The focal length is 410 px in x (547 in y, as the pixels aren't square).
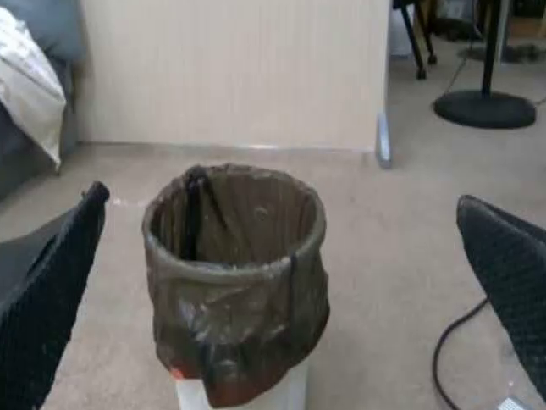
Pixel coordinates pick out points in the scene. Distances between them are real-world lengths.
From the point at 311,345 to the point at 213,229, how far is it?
8.81 inches

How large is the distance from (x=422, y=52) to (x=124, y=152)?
2096 mm

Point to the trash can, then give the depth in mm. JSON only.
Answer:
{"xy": [236, 308], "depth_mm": 465}

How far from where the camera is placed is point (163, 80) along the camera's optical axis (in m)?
1.52

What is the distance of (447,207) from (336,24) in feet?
1.89

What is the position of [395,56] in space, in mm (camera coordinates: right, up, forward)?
(824, 750, 2833)

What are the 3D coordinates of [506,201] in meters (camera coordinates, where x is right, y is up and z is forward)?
(0.663, 0.008, 1.201)

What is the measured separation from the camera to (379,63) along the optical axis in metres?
1.41

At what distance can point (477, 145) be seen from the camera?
153.2 cm

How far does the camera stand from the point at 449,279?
907 mm

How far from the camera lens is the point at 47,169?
55.21 inches

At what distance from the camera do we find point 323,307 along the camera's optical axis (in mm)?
573

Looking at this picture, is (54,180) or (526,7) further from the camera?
(526,7)

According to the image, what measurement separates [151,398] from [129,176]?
816mm

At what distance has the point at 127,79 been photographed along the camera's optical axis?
1534mm

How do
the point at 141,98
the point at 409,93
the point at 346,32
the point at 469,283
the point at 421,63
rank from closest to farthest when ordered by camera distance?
1. the point at 469,283
2. the point at 346,32
3. the point at 141,98
4. the point at 409,93
5. the point at 421,63

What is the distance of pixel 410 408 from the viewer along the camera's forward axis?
2.079 ft

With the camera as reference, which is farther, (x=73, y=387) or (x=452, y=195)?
(x=452, y=195)
